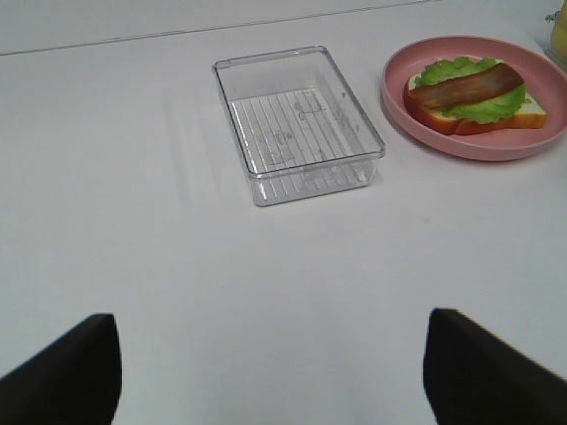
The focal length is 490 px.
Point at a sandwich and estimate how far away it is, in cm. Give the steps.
Location: (464, 96)
Endpoints: (404, 100), (526, 90)
Size in the image = √((526 − 404)² + (100 − 90)²) = 122 px
Actual size ≈ 13.1 cm
Depth = focal length × actual size ÷ size in the image = 490 × 13.1 ÷ 122 = 52.6 cm
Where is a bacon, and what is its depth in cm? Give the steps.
Location: (495, 81)
Endpoints: (418, 103), (517, 73)
Size in the image = √((517 − 418)² + (103 − 73)²) = 103 px
Actual size ≈ 12.2 cm
Depth = focal length × actual size ÷ size in the image = 490 × 12.2 ÷ 103 = 58.0 cm
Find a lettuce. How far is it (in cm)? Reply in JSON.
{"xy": [501, 106], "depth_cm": 53.1}
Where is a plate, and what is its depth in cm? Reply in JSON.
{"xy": [547, 83], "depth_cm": 57.1}
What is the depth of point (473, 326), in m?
0.107
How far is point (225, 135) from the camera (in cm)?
54.3
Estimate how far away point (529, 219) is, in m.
0.464
